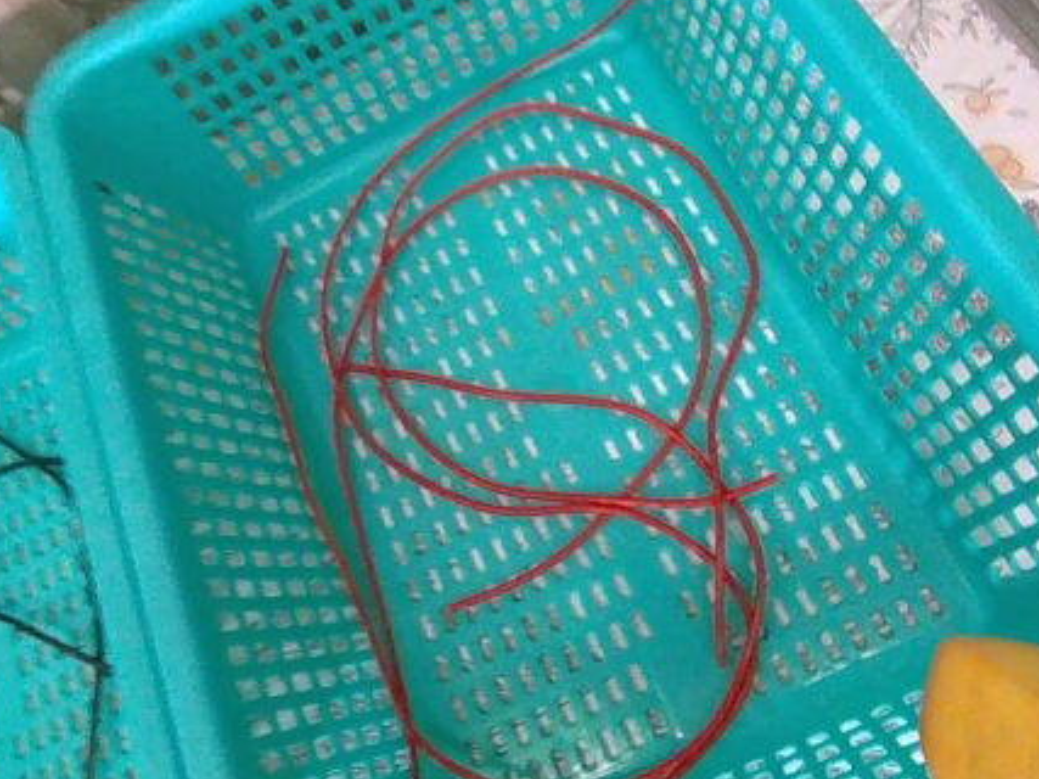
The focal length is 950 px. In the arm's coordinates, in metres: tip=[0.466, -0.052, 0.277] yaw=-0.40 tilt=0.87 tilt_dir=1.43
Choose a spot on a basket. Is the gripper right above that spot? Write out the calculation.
Basket: at (986, 466)
Spot straight below the gripper: (661, 710)
Gap right in the image ≈ 0.105 m
Gap up in the image ≈ 0.065 m
Image right, in the arm's axes = (cos(yaw), sin(yaw)) = (cos(-0.40), sin(-0.40)) = (0.921, -0.389)
Image up, in the arm's axes = (-sin(yaw), cos(yaw)) = (0.389, 0.921)
Move = gap right × image right + gap up × image up = 0.105 × (0.921, -0.389) + 0.065 × (0.389, 0.921) = (0.122, 0.019) m
Goal = tip + move = (0.466, -0.052) + (0.122, 0.019) = (0.588, -0.033) m
Distance to move = √(0.122² + 0.019²) = 0.123 m
Lined up (within 0.02 m)? 0.123 ≥ 0.02, so no
